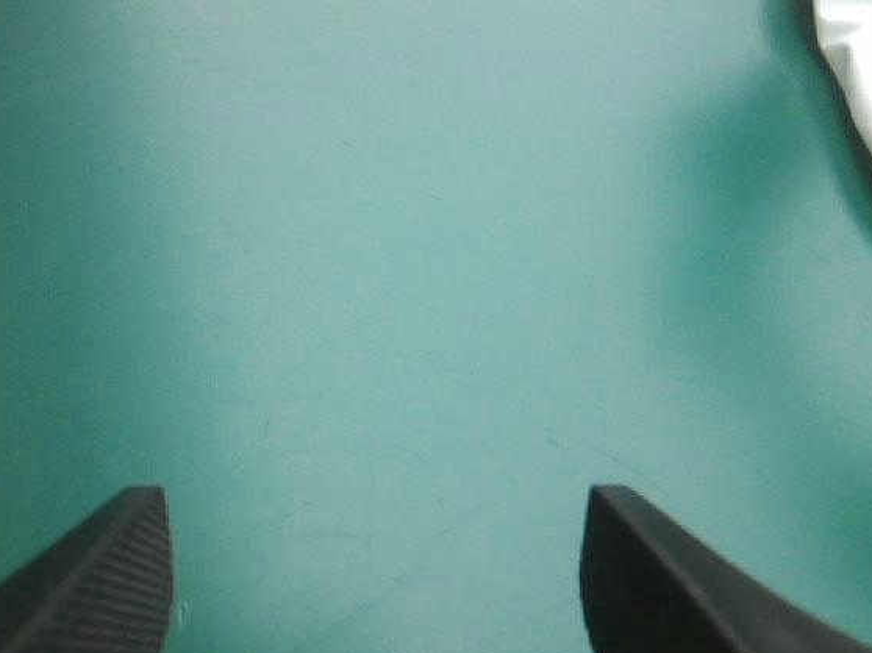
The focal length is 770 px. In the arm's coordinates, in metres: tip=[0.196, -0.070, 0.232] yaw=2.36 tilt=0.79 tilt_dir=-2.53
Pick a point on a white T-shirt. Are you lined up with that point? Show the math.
White T-shirt: pixel (852, 61)
Where the gripper would land if lowered vertically: (304, 617)
Error right in the picture ≈ 0.283 m
Error up in the picture ≈ 0.270 m
Picture right, in the arm's axes = (cos(yaw), sin(yaw)) = (cos(2.36), sin(2.36)) = (-0.710, 0.704)
Picture up, in the arm's axes = (-sin(yaw), cos(yaw)) = (-0.704, -0.710)
Move = error right × picture right + error up × picture up = 0.283 × (-0.710, 0.704) + 0.270 × (-0.704, -0.710) = (-0.391, 0.008) m
New position = tip + move = (0.196, -0.070) + (-0.391, 0.008) = (-0.195, -0.062) m
Distance to move = √((-0.391)² + 0.008²) = 0.391 m
Lined up (within 0.02 m)? 0.391 ≥ 0.02, so no
